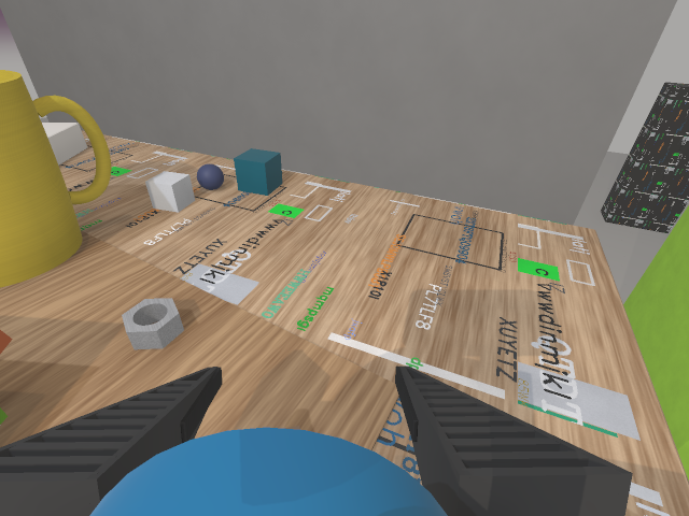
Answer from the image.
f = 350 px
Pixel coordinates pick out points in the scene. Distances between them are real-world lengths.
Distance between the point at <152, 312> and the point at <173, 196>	14cm
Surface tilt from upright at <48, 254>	6°
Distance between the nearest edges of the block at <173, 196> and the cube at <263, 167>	4cm
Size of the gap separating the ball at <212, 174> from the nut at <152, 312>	17cm
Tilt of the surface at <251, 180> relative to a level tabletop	90°
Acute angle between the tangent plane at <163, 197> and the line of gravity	0°
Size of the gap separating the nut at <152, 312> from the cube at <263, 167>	17cm
